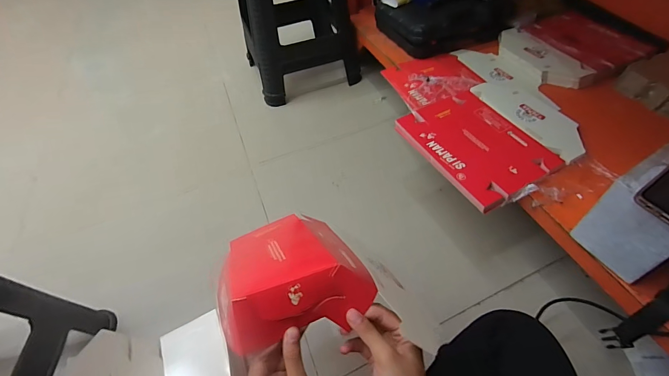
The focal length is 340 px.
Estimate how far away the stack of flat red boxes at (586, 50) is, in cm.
93.9
